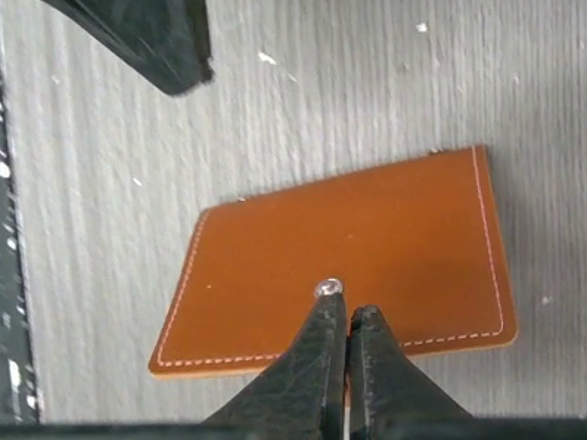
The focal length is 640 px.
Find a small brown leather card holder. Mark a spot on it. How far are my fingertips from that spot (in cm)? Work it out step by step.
Where the fingertips would meet: at (349, 318), depth ≈ 14.9 cm
Small brown leather card holder: at (390, 226), depth ≈ 20.1 cm
Ahead = object depth − fingertip depth = 20.1 − 14.9 = 5.2 cm
Right of the fingertips ≈ 1.2 cm
Down from the fingertips ≈ -2.3 cm
Straight-line distance = √(ahead² + right² + down²) = √(5.2² + 1.2² + (-2.3)²) = 5.8 cm
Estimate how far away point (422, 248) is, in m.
0.189
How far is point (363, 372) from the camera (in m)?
0.100
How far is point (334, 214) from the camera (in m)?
0.214
